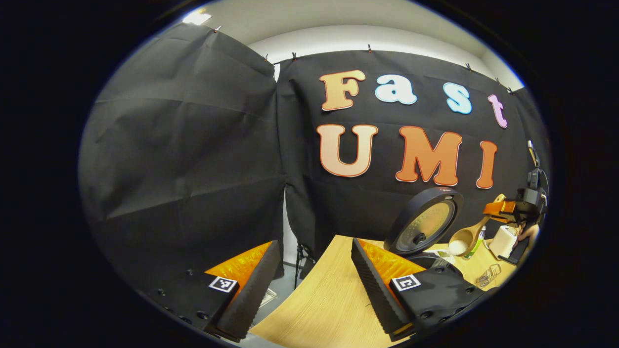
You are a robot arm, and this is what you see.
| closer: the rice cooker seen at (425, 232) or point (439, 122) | rice cooker seen at (425, 232) |
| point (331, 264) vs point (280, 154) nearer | point (331, 264) |
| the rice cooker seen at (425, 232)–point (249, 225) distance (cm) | 77.0 |
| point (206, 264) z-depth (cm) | 46.6 |
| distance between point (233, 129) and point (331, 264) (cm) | 81.4 |
